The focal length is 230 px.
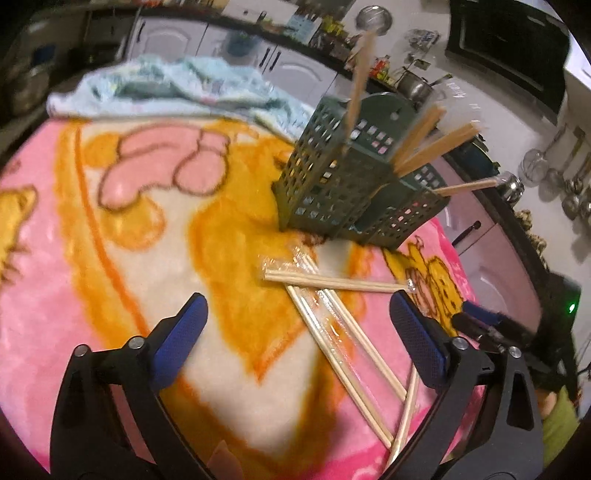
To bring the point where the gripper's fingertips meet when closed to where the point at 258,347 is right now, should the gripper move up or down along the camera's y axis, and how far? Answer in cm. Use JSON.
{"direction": "down", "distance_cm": 4.1}

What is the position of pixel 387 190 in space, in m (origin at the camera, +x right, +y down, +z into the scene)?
(0.092, -0.044, 0.210)

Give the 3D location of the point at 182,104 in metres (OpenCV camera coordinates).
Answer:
(-0.172, -0.200, 0.275)

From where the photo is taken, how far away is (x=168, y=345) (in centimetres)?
7.2

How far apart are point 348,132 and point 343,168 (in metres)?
0.03

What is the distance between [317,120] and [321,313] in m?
0.17

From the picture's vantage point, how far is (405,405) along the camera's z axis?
149 mm

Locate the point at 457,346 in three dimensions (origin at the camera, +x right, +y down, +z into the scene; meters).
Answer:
(0.061, 0.042, 0.062)

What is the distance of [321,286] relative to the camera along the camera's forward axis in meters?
0.20

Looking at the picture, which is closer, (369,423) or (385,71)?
(369,423)

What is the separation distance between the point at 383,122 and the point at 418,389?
0.29m

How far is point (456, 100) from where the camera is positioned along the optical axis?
94.7 centimetres

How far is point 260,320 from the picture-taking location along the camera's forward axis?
153 mm

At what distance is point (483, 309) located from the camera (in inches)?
8.25

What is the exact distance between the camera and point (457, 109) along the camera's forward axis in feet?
3.12

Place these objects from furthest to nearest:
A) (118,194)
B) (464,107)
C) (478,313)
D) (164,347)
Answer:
(464,107), (478,313), (118,194), (164,347)

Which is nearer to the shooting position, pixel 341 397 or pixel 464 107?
pixel 341 397

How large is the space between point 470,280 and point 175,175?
2.168ft

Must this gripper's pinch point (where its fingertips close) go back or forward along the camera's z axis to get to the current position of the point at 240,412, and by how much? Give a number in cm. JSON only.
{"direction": "back", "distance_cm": 2.6}

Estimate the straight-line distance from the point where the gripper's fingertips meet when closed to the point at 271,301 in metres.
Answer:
0.04

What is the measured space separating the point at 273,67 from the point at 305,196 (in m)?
1.25

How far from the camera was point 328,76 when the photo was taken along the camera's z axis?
3.705 feet

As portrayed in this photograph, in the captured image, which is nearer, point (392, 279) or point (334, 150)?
point (334, 150)

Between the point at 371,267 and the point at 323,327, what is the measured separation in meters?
0.11

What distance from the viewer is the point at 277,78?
1093mm

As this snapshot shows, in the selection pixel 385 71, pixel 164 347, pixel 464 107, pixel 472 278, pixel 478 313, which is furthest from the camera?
pixel 385 71

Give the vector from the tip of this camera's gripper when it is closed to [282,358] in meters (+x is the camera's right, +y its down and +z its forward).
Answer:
(-0.009, 0.051, 0.011)
